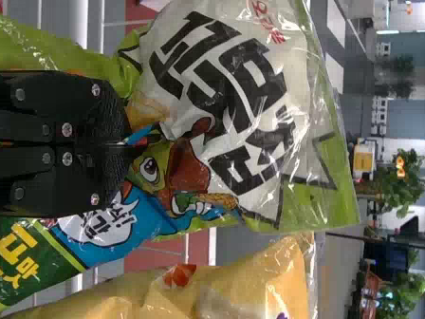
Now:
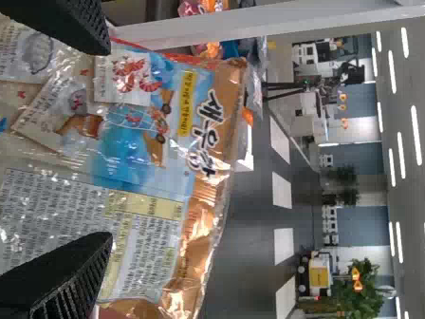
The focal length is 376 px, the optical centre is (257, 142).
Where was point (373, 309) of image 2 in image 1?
[412, 196]
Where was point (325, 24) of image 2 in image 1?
out of view
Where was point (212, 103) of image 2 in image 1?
out of view
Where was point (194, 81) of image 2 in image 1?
out of view
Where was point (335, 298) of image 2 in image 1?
[376, 182]
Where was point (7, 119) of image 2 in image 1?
out of view
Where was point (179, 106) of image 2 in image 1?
out of view
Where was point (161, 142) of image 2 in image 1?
out of view
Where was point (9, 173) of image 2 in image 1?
out of view
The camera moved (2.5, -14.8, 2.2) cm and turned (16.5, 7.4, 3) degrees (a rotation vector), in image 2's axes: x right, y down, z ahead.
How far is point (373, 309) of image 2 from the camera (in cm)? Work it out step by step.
In image 1: (412, 196)
Lens distortion: small
Corrected for the turn = (412, 196) rotated by (-16.5, -7.4, -3) degrees = (373, 302)
Disparity in y = 302 - 309 = -7 px, too small to triangulate
Depth: about 663.6 cm
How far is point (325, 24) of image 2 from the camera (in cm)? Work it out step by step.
In image 1: out of view, so can't triangulate
Depth: about 24.6 cm
